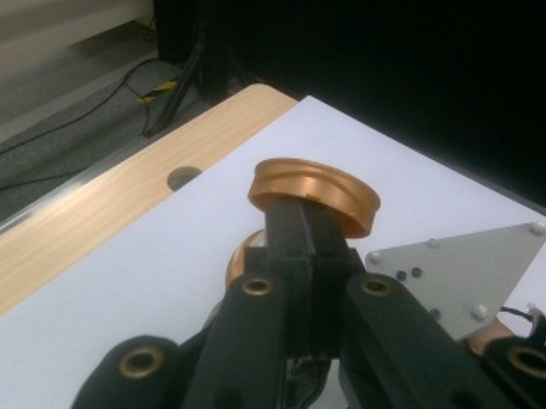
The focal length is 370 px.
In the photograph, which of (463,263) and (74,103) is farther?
(74,103)

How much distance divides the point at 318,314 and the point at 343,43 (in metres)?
1.12

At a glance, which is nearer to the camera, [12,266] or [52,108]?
[12,266]

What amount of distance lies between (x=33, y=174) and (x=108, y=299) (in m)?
1.22

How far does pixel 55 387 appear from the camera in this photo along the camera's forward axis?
29.5 centimetres

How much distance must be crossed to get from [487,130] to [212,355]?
1027mm

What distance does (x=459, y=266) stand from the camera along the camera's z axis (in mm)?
166

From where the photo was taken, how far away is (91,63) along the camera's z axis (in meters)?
1.76

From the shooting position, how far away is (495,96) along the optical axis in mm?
860

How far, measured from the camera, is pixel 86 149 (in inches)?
55.94

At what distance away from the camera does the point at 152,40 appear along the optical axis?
1.96 metres

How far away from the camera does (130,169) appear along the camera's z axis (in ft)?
1.58

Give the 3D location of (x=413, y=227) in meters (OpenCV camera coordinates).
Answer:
(0.168, 0.028, 0.449)

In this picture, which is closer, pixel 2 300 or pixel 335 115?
pixel 2 300

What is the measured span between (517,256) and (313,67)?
1139mm

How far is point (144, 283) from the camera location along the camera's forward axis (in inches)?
14.24

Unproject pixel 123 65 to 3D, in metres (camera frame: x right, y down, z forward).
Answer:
(-0.733, -0.681, 1.782)

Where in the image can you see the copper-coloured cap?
(316, 195)
